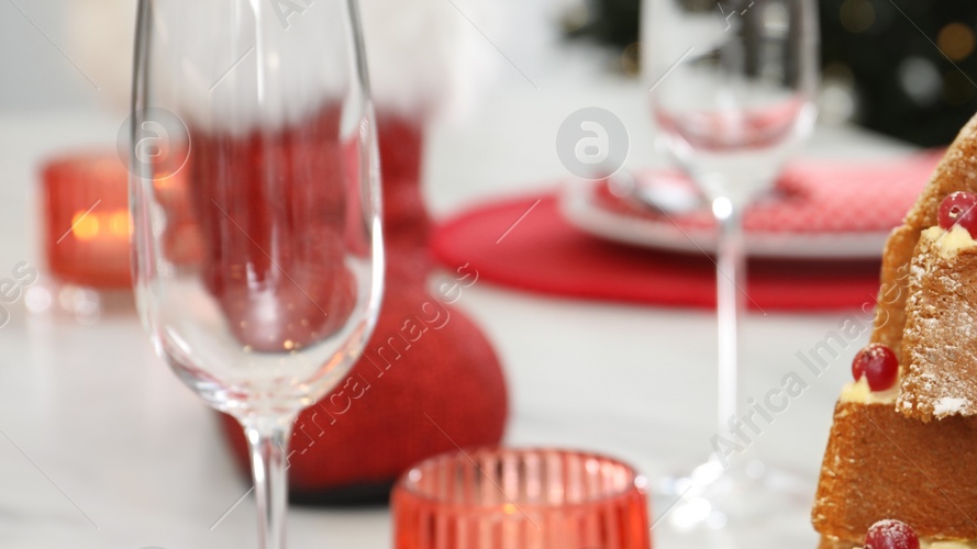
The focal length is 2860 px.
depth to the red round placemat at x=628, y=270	120 cm
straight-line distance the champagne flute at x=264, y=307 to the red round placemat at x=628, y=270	56 cm
